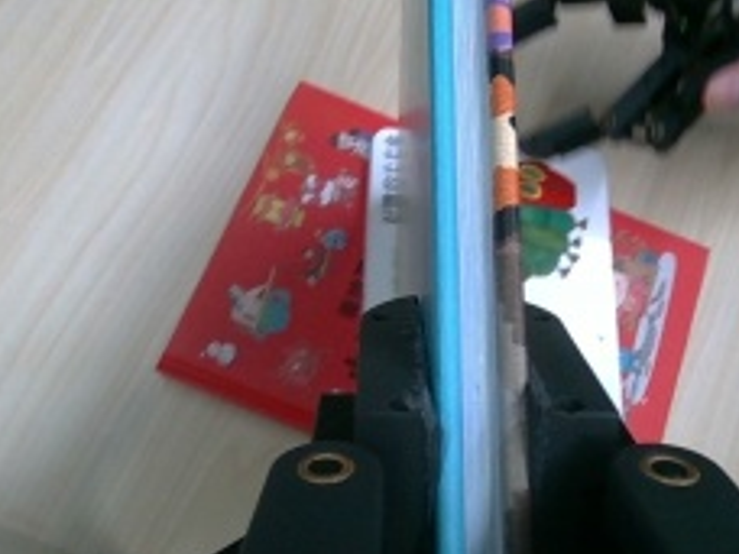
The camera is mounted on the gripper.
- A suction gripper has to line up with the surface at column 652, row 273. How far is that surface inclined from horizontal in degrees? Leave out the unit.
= 1
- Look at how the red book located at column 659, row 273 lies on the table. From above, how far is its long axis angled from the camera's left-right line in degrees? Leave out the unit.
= 85
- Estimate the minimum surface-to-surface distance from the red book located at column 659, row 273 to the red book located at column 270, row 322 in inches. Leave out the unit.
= 5.1
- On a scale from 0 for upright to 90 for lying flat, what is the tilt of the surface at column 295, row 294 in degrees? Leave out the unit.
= 89
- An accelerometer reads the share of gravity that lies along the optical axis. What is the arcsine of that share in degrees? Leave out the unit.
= 71
